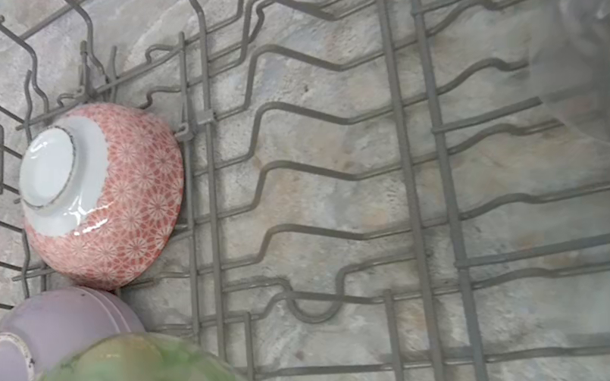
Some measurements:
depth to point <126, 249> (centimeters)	27.7
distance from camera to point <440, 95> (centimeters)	27.7
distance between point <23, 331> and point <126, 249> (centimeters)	7.2
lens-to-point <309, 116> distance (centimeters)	27.0
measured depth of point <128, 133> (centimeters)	28.2
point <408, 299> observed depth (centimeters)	25.0
